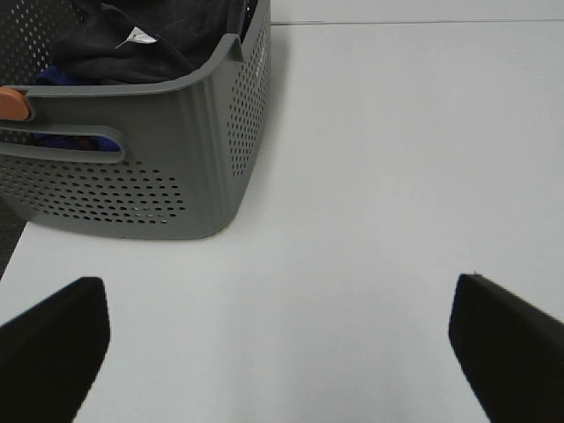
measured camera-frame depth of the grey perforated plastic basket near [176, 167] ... 34 cm
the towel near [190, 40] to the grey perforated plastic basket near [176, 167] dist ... 17 cm
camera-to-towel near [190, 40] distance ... 44 cm
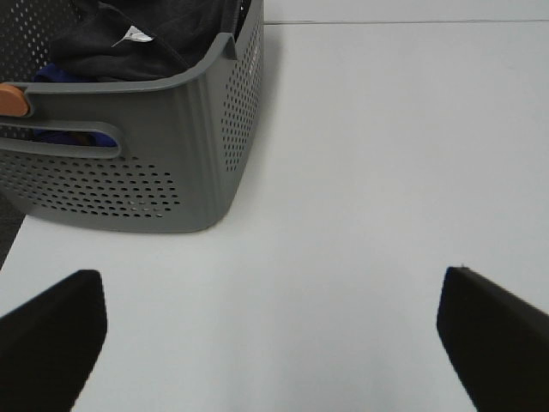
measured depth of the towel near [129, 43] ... 42 cm
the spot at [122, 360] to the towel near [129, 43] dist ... 29 cm
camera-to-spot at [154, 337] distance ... 36 cm
